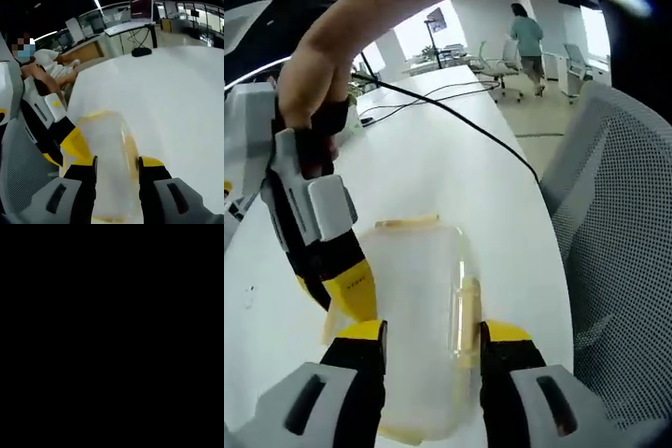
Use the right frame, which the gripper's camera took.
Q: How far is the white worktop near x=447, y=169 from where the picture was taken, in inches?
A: About 13.0 inches from the camera.
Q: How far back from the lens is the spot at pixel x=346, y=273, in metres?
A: Close to 0.094 metres.
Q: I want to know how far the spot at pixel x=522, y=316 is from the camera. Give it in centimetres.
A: 16.5 centimetres, roughly.
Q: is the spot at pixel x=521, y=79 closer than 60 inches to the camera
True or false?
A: False.
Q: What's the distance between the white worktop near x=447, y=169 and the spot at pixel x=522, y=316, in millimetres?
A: Around 257 millimetres.
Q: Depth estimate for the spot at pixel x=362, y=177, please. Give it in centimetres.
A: 38.9 centimetres.
